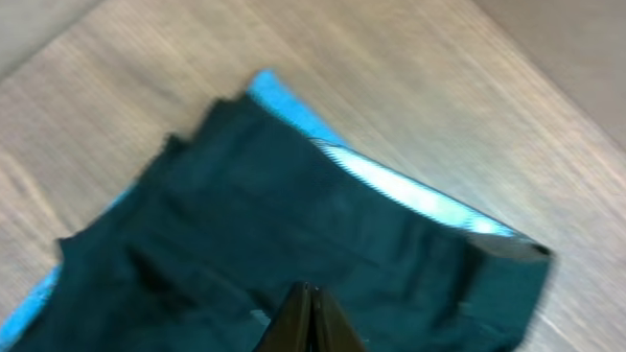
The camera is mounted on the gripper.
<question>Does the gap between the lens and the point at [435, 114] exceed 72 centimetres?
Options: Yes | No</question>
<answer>No</answer>
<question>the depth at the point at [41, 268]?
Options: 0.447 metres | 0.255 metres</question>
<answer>0.255 metres</answer>
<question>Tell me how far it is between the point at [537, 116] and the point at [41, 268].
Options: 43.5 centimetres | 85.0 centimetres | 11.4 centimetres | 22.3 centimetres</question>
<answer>43.5 centimetres</answer>
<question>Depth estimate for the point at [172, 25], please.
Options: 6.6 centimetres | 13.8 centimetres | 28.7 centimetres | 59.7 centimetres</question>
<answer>28.7 centimetres</answer>
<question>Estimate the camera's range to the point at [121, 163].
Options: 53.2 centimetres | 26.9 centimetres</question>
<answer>26.9 centimetres</answer>
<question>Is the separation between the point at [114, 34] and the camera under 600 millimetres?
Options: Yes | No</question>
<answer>Yes</answer>
